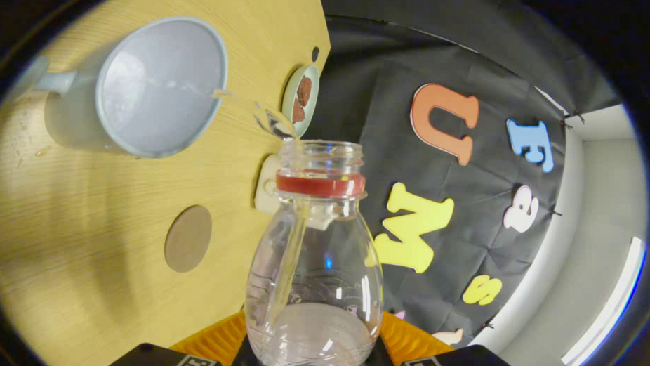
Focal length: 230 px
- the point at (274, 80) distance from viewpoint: 38.1 cm
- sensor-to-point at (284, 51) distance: 36.9 cm
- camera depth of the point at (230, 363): 5.6 cm
